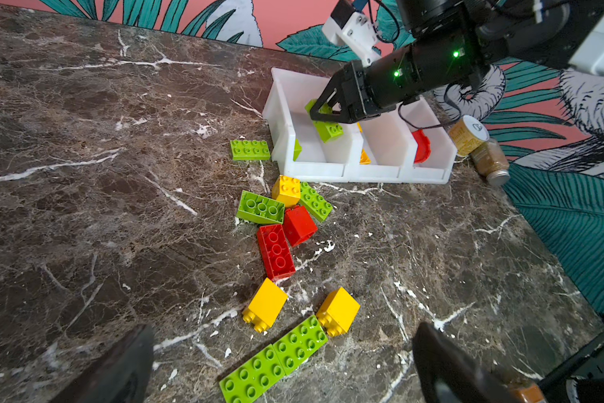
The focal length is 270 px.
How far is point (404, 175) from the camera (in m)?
0.488
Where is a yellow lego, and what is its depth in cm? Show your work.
Location: (260, 314)
Edge pixels: (252, 298), (277, 315)
Span in the image = √((277 − 252)² + (315 − 298)²) = 30 px
Physical span ≈ 3.2 cm
Depth = focal length × physical span ÷ span in the image = 270 × 3.2 ÷ 30 = 28.8 cm
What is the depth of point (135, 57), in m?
0.463
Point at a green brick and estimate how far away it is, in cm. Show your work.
Location: (263, 210)
Edge pixels: (239, 203), (283, 215)
Span in the image = √((283 − 239)² + (215 − 203)²) = 46 px
Physical span ≈ 6.4 cm
Depth = focal length × physical span ÷ span in the image = 270 × 6.4 ÷ 46 = 37.6 cm
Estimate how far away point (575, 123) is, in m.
0.596
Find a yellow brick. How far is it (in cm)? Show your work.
Location: (286, 189)
Edge pixels: (275, 182), (300, 198)
Span in the image = √((300 − 275)² + (198 − 182)²) = 30 px
Physical span ≈ 4.0 cm
Depth = focal length × physical span ÷ span in the image = 270 × 4.0 ÷ 30 = 36.0 cm
